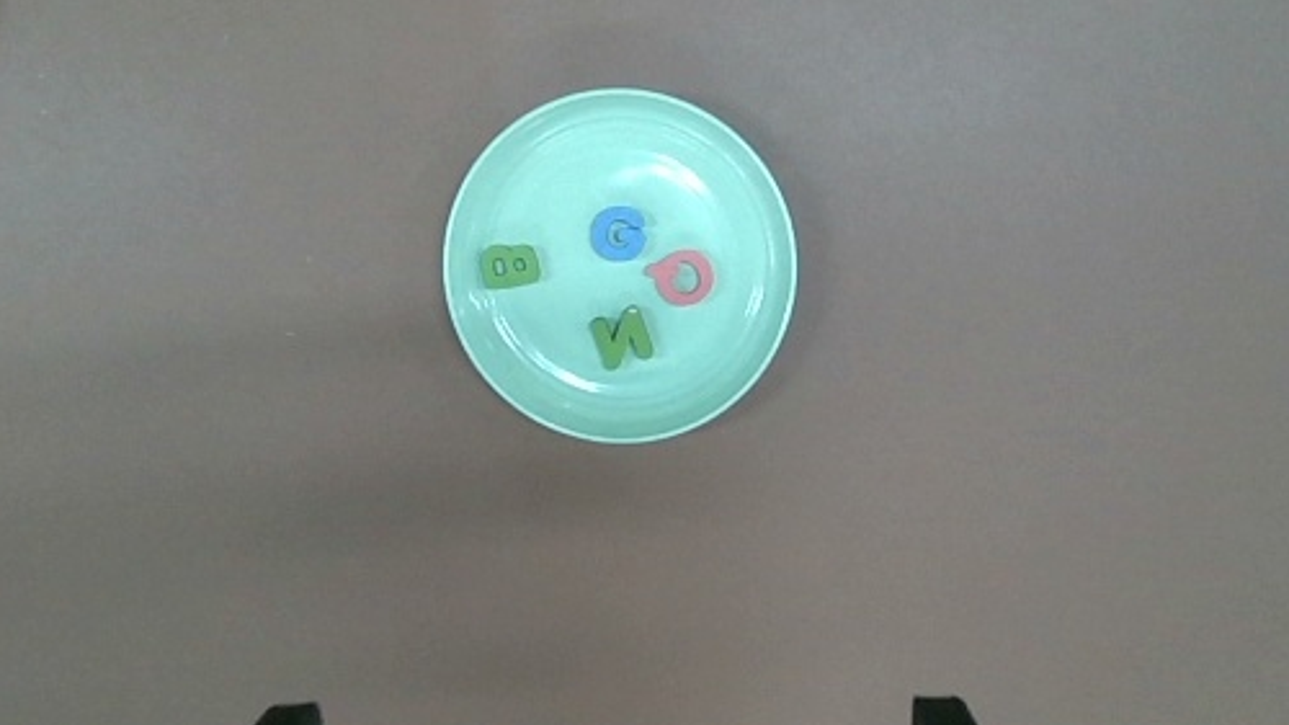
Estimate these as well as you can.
Operator: I'd like to know the width of the mint green plate at <617, 246>. Reply in plain English.
Robot: The mint green plate at <617, 246> measures 19.7 centimeters across.
